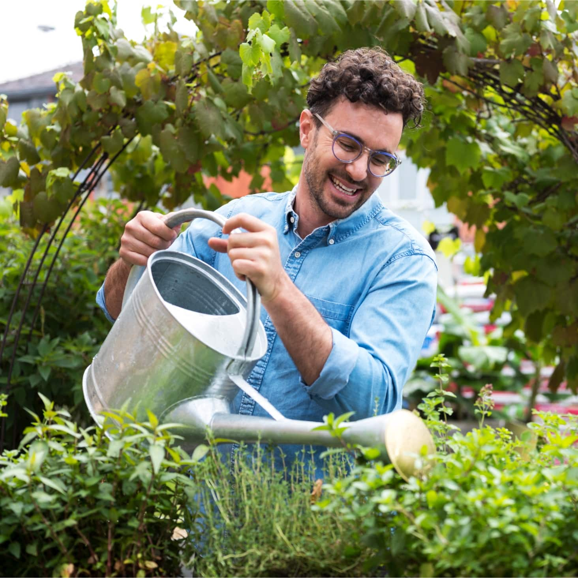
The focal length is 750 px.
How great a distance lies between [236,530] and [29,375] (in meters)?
1.98

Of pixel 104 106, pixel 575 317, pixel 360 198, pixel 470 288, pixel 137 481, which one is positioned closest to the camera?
pixel 137 481

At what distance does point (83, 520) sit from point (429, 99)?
2.48 metres

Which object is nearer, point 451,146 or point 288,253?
point 288,253

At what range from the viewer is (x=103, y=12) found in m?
2.49

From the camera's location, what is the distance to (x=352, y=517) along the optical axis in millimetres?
838

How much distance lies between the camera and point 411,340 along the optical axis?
54.9 inches

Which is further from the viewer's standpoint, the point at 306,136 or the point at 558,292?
the point at 558,292

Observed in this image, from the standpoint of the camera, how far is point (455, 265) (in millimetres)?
14672

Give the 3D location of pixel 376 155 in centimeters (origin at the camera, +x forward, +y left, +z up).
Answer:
(149, -18, 27)

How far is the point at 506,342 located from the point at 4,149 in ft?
9.12

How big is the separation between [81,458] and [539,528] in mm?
557

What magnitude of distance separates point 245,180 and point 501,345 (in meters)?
4.56

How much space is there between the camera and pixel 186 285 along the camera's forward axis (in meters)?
1.31

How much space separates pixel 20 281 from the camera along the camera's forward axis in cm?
254

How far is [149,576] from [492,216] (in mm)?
2740

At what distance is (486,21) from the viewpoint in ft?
8.46

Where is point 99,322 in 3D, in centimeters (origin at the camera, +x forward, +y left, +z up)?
(300, 76, -14)

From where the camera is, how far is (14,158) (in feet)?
8.82

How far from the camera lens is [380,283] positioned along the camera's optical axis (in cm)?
145

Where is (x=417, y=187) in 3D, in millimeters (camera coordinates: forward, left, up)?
(15703, -2699, 2129)

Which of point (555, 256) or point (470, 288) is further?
point (470, 288)

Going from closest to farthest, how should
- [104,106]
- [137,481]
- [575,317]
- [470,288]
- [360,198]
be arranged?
[137,481]
[360,198]
[104,106]
[575,317]
[470,288]
